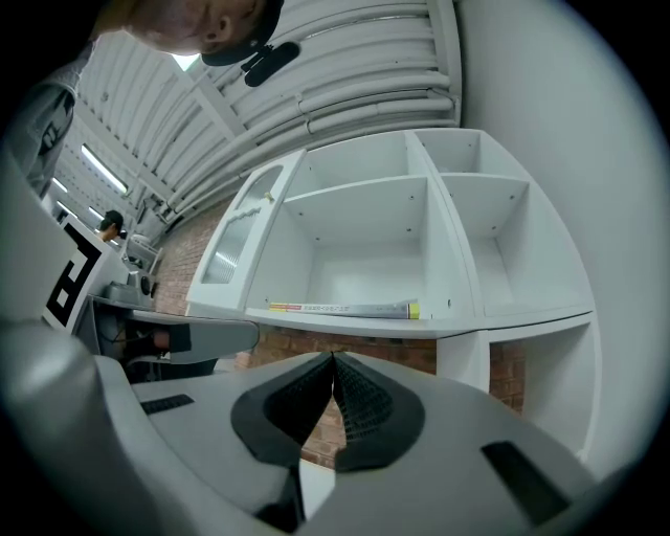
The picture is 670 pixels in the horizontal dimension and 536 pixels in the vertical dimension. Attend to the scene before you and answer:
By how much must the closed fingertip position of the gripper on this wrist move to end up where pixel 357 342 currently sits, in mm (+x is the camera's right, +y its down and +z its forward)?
(79, 182, 384)

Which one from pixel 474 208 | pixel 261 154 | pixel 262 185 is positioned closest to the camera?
pixel 474 208

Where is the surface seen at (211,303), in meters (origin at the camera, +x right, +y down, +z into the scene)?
(-0.301, 0.077, 0.323)

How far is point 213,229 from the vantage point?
1.264 metres

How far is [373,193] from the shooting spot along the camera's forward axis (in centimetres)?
36.4

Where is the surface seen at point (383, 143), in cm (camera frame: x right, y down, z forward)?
(17.9, -47.8, 48.1)

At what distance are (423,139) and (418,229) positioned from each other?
351 mm

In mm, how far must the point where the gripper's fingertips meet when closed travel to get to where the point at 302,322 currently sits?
152

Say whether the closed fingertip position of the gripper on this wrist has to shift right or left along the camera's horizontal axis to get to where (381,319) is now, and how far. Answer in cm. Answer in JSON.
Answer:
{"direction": "right", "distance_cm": 6.9}

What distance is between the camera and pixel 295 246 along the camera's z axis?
0.489 m

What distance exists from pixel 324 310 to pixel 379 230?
0.351 meters

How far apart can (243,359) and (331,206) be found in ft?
2.384

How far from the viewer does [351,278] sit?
0.520m

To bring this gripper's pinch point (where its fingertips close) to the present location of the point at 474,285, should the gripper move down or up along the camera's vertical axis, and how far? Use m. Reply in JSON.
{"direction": "up", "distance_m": 0.033}

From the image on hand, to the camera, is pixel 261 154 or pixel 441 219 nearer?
pixel 441 219

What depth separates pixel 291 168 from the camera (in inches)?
19.01

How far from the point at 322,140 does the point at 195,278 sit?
121.9 cm

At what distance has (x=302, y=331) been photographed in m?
0.570

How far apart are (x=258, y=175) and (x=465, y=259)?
78.1cm

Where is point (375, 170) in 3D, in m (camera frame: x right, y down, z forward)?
(0.165, -0.425, 0.583)

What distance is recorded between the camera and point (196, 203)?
1549 mm

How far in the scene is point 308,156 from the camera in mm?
561

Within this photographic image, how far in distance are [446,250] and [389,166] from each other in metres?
0.498

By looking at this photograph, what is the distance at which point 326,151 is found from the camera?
538 millimetres

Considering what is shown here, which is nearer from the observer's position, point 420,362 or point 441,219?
point 441,219

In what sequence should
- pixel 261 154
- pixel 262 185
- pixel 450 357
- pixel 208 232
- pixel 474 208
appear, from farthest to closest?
pixel 208 232
pixel 261 154
pixel 262 185
pixel 474 208
pixel 450 357

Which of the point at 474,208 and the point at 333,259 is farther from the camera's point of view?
the point at 333,259
